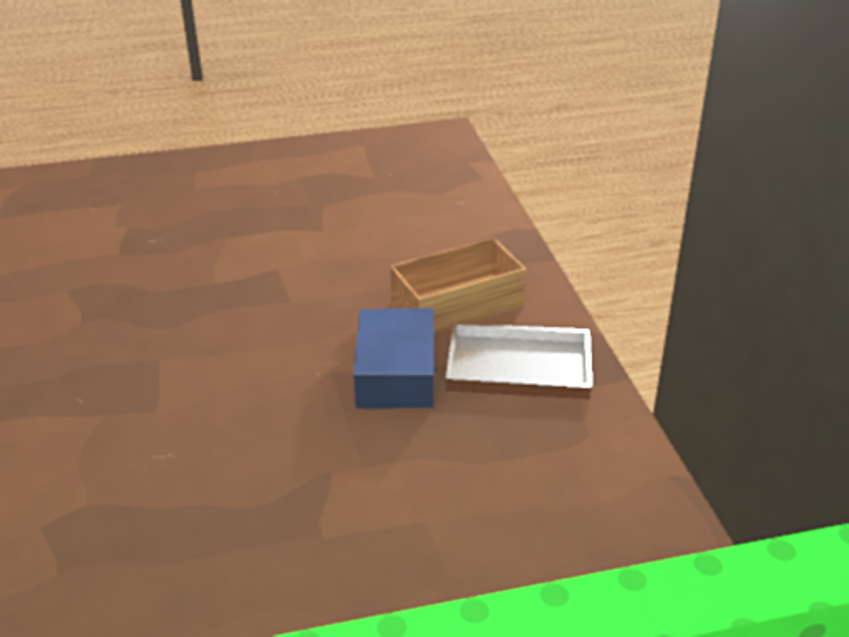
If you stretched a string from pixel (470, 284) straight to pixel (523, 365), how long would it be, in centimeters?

8.7 cm.

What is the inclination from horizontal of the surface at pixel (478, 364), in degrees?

0°.

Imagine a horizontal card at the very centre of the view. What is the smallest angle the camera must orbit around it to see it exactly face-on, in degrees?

54°.

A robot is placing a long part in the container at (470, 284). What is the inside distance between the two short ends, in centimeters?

10.2 cm.

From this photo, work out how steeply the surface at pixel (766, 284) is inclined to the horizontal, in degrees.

90°.

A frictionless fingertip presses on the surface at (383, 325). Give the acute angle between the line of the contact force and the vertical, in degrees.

0°.

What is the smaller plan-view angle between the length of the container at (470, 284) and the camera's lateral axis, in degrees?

26°.

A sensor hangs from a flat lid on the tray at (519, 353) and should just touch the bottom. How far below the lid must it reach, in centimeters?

1.1 cm.

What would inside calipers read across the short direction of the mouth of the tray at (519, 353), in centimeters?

7.0 cm.

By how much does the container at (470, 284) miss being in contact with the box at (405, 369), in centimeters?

0.6 cm.

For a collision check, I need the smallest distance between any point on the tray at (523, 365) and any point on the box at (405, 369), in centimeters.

1.0 cm.

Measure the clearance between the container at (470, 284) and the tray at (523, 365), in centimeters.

1.0 cm.

